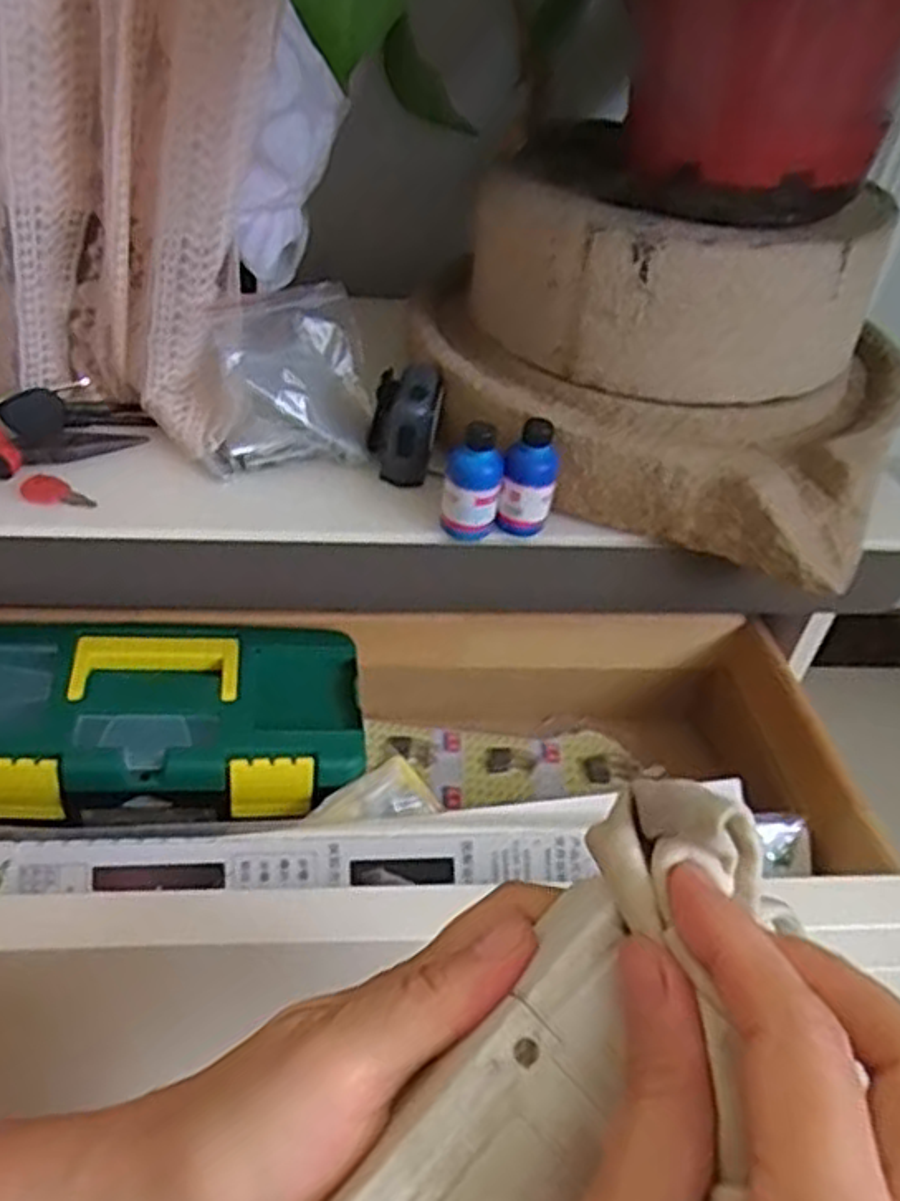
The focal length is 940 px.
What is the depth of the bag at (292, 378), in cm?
55.0
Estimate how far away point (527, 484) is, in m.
0.481
